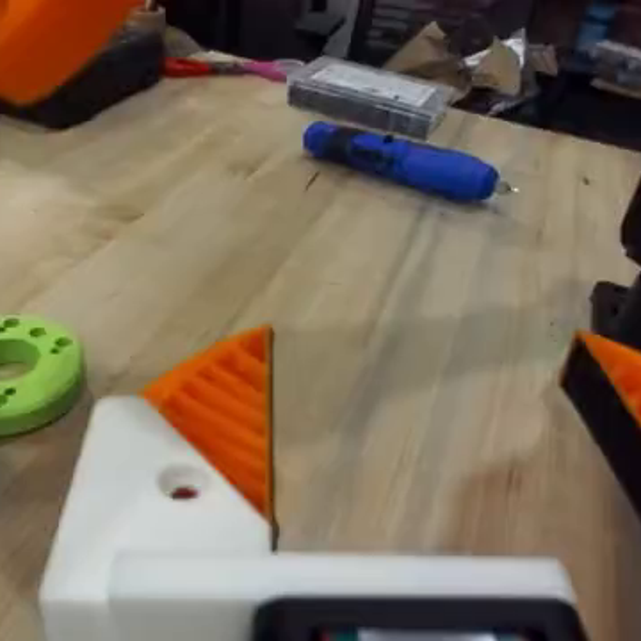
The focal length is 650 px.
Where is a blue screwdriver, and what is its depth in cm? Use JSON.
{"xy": [444, 171], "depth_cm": 64.1}
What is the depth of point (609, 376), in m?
0.174
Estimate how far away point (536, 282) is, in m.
0.550
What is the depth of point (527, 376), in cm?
44.9
